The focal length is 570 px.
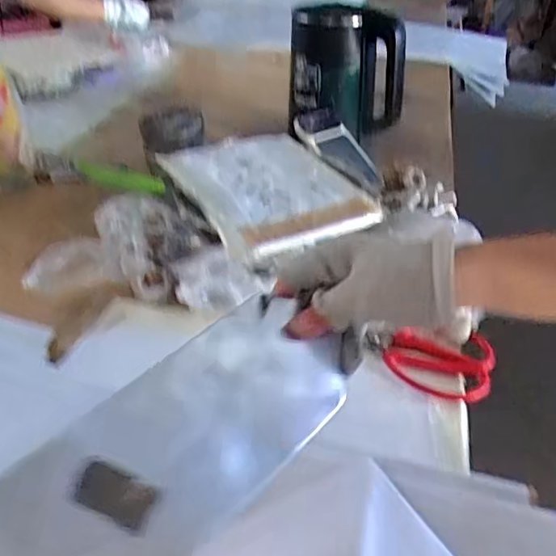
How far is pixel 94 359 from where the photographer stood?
0.516 m

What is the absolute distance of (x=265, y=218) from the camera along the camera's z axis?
23.31 inches

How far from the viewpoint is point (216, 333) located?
0.361m

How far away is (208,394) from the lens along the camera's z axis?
0.349m

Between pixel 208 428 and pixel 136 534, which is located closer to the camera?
pixel 136 534

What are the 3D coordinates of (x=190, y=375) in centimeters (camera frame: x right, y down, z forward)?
(-5.3, 5.9, 34.5)

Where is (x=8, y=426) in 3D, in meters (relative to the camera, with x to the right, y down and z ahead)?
(-0.209, 0.115, 0.440)

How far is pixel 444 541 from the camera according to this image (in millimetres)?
375

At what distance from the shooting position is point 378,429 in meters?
0.459

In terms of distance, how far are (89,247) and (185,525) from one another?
380 mm

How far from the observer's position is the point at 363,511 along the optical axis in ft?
1.271

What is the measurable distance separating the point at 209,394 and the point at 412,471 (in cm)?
17.8

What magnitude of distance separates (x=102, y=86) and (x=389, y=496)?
37.45 inches

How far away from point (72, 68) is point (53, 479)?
0.933 m

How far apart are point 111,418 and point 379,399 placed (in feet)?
0.823

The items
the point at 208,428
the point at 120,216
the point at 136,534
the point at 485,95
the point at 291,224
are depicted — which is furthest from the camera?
the point at 485,95

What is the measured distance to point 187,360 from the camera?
1.134 feet

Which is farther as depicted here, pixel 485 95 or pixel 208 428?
pixel 485 95

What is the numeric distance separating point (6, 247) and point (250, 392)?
17.08 inches

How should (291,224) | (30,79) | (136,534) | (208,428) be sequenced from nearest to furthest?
(136,534), (208,428), (291,224), (30,79)

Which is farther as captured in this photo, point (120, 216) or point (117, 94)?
point (117, 94)

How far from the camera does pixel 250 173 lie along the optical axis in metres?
0.682

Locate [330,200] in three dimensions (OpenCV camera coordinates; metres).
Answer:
(0.057, -0.084, 0.616)
